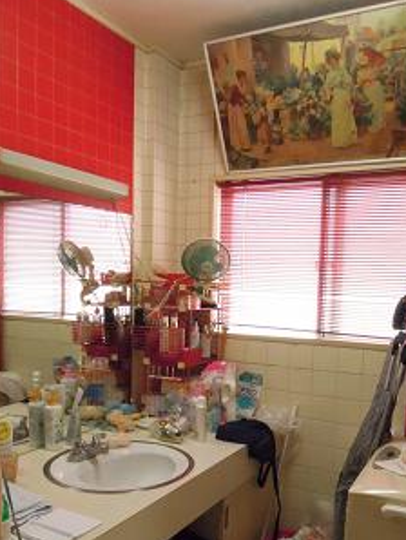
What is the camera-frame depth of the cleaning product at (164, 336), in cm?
230.0
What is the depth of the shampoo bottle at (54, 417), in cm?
188.6
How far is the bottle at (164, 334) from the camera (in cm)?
230.0
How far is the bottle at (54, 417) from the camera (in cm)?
188.6
